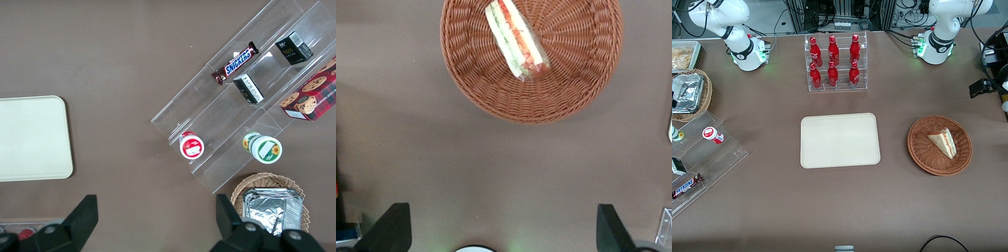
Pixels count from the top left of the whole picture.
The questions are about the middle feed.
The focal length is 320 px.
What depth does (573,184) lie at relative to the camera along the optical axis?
25.88 inches

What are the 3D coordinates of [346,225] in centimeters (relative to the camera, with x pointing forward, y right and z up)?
(74.4, -34.8, -22.0)

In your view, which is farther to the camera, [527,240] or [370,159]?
[527,240]

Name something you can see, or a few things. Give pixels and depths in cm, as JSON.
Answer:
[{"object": "basket", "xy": [594, 70], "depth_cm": 52.7}, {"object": "sandwich", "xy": [515, 36], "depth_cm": 46.0}]

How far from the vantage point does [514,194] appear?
68.0cm

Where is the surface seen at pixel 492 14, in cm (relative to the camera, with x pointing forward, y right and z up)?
(49.8, -1.9, 17.8)

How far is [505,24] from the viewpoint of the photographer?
0.47 m

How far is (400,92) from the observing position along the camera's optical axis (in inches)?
24.25

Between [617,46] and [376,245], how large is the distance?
0.46 m

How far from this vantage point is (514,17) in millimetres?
470

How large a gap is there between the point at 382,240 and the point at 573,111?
44.5cm

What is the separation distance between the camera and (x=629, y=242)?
11.4 centimetres

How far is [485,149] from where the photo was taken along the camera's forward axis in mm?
646

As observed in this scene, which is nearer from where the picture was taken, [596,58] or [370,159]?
[596,58]

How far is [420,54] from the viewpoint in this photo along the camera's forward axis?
582 millimetres

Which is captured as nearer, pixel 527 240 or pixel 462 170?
pixel 462 170

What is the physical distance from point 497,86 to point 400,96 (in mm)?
191

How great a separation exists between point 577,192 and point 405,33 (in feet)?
1.51
